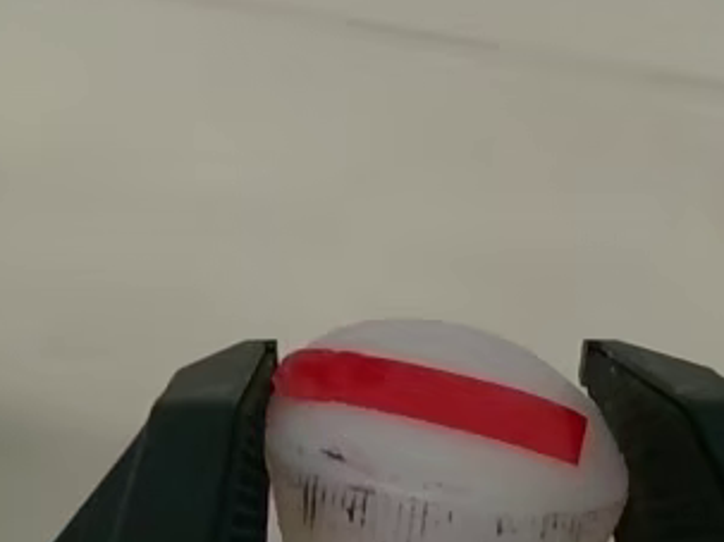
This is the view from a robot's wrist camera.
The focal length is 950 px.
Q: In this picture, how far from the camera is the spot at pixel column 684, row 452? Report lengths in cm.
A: 7.5cm.
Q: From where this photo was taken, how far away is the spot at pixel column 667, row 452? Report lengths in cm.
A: 7.9cm.
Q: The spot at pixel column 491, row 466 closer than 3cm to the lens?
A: No.
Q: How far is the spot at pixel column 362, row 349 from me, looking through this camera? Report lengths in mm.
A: 86mm.
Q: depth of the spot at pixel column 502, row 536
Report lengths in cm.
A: 7.7cm.
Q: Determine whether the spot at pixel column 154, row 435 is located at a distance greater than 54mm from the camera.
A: Yes.
